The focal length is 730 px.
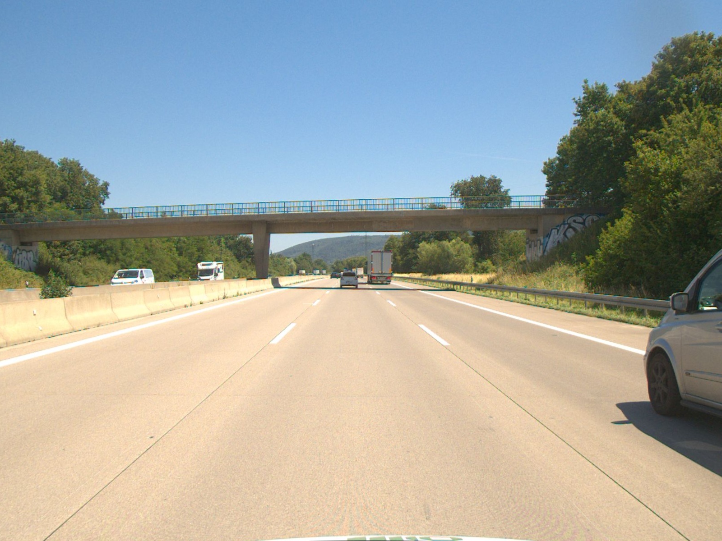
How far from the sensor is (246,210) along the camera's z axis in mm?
65683

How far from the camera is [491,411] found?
26.4ft

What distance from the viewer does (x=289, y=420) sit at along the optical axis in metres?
7.63

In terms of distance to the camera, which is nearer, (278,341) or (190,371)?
(190,371)

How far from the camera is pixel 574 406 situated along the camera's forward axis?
8.35 metres

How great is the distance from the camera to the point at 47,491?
5.04 m

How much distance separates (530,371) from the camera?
11.3 metres

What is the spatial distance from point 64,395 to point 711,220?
2543 centimetres

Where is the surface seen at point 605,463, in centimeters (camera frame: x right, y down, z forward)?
(199, 150, 592)

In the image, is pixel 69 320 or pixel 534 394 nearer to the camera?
pixel 534 394

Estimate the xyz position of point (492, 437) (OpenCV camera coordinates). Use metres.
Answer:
(1.23, 1.49, 6.81)

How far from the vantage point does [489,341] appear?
53.3 ft

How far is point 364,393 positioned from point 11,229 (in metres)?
70.3

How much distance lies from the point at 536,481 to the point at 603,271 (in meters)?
34.0

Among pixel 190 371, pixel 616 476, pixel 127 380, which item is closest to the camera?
pixel 616 476

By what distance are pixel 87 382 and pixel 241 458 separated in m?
4.80

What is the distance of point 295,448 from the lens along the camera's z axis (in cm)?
628

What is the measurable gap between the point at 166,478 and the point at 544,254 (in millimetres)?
55970

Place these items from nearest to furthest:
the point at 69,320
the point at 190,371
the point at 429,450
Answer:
1. the point at 429,450
2. the point at 190,371
3. the point at 69,320

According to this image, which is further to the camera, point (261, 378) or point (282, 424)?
point (261, 378)

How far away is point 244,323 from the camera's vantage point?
846 inches

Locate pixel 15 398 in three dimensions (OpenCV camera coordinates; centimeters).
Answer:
(-411, 145, 871)

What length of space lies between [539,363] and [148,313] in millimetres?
15747
